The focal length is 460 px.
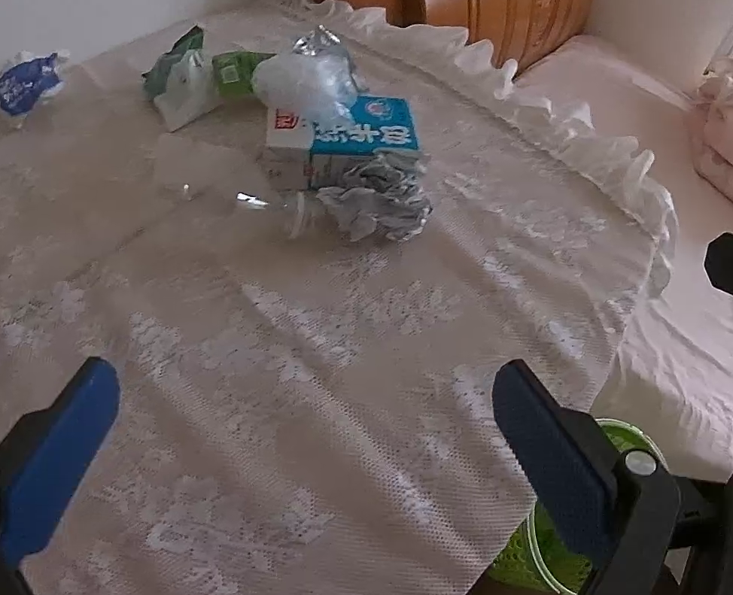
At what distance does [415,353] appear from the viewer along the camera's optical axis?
0.878 ft

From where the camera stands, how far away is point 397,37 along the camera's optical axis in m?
0.451

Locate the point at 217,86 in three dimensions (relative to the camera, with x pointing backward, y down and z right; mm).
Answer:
(-336, -171, -120)

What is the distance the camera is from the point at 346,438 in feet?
0.769

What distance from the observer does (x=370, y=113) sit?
312 millimetres

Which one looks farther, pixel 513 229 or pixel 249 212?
pixel 513 229

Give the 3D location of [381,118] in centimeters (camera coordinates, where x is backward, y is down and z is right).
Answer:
(-31.0, -12.5, 1.3)

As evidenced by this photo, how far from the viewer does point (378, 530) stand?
0.695 feet

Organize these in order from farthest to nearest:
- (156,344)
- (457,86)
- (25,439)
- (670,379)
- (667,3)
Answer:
1. (667,3)
2. (670,379)
3. (457,86)
4. (156,344)
5. (25,439)

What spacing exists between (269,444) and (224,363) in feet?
0.169

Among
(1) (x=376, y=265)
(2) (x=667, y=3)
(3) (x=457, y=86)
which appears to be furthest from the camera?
(2) (x=667, y=3)

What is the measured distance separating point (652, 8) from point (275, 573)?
6.444 ft

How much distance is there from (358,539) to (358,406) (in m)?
0.072

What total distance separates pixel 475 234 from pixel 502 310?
0.204 ft

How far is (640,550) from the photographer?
0.054m

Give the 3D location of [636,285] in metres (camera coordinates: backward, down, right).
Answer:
(-0.326, -0.003, 0.216)

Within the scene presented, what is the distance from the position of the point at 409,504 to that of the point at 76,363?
19.6 cm

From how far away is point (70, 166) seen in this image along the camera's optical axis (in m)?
0.300

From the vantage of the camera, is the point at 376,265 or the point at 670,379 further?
the point at 670,379

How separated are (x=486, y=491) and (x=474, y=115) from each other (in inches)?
12.76

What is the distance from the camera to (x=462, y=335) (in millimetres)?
279

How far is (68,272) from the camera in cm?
25.1

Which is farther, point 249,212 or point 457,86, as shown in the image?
point 457,86
